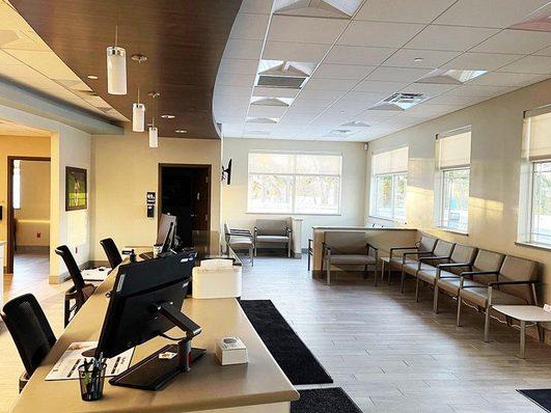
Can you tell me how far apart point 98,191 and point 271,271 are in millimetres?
3796

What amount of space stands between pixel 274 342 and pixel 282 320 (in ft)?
2.69

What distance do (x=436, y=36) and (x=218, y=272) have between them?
9.01ft

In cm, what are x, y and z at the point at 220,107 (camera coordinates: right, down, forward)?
(-90, -162, 721)

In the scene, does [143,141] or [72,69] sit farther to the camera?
[143,141]

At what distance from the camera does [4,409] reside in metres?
3.22

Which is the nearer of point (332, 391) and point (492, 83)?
point (332, 391)

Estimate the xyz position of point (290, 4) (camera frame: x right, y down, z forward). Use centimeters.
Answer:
(11, -154, 336)

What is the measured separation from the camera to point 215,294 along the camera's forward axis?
3.10 metres

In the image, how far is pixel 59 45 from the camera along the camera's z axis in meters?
3.21

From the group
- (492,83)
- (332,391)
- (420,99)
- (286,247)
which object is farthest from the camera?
(286,247)

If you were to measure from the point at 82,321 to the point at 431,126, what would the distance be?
7.01m

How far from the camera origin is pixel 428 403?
3398 mm

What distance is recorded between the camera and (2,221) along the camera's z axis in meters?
8.58

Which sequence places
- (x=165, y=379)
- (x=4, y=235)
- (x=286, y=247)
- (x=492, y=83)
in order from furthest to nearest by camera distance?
(x=286, y=247) → (x=4, y=235) → (x=492, y=83) → (x=165, y=379)

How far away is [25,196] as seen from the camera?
1092 cm

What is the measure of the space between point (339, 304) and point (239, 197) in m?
5.76

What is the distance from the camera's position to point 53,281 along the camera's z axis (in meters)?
7.26

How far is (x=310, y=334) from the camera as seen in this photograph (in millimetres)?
4979

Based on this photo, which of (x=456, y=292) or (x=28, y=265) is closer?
(x=456, y=292)

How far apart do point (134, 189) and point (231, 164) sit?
3204mm

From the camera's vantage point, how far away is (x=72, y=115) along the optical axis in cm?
689

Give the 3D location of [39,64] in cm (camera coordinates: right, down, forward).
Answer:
(-246, -148, 461)
